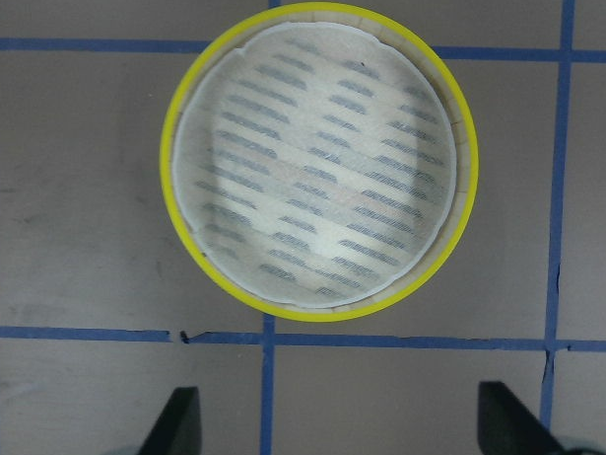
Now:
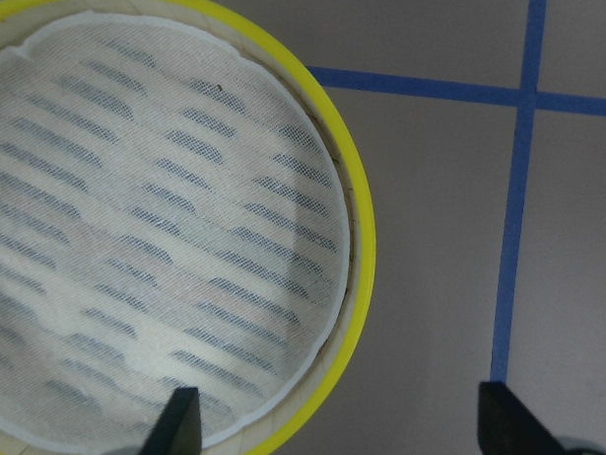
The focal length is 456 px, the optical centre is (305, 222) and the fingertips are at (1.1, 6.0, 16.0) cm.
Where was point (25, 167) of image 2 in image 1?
[240, 126]
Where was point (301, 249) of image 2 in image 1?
[421, 167]
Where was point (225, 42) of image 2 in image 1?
[369, 34]
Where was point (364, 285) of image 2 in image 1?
[471, 184]
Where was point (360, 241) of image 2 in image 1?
[466, 155]
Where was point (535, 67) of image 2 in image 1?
[570, 32]
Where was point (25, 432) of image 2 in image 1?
[258, 292]
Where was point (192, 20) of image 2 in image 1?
[349, 21]
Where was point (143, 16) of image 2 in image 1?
[318, 22]
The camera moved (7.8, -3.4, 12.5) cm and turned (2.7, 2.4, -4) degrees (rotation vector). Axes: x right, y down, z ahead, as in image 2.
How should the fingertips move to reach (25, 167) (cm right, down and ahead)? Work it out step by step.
Same point in image 1: (240, 126)
Lens distortion: small
With the camera's turn undone = (240, 126) rotated by (-2.7, -2.4, 4) degrees = (227, 143)
Parallax in x = 227 - 25 = 202 px
Pixels from centre = 227 - 305 = -78 px
Depth = (focal length * move right - pixels from centre * move ahead) / parallax = (456 * 7.8 - (-78) * 12.5) / 202 = (3556.8 - (-975)) / 202 = 4531.8 / 202 = 22.4 cm
Right of the camera = (x - centre x) * depth / focal length = (25 - 305) * 22.4 / 456 = -13.8 cm
Down from the camera = (y - centre y) * depth / focal length = (167 - 222) * 22.4 / 456 = -2.7 cm
Offset = (right, down, depth) - fingertips = (-13.8, -2.7, 22.4) - (1.1, 6.0, 16.0) = (-14.9, -8.7, 6.4) cm
Would closing now pinch that exact spot? no
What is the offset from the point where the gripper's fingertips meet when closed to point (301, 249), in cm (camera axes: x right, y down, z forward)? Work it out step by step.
Same point in image 1: (421, 167)
Lens distortion: small
With the camera's turn undone = (421, 167) rotated by (-2.7, -2.4, 4) degrees = (403, 197)
Parallax in x = 403 - 301 = 102 px
Pixels from centre = 403 - 305 = 98 px
Depth = (focal length * move right - pixels from centre * move ahead) / parallax = (456 * 7.8 - 98 * 12.5) / 102 = (3556.8 - 1225) / 102 = 2331.8 / 102 = 22.9 cm
Right of the camera = (x - centre x) * depth / focal length = (301 - 305) * 22.9 / 456 = -0.2 cm
Down from the camera = (y - centre y) * depth / focal length = (249 - 222) * 22.9 / 456 = 1.4 cm
Offset = (right, down, depth) - fingertips = (-0.2, 1.4, 22.9) - (1.1, 6.0, 16.0) = (-1.3, -4.6, 6.9) cm
Would closing now pinch that exact spot? no
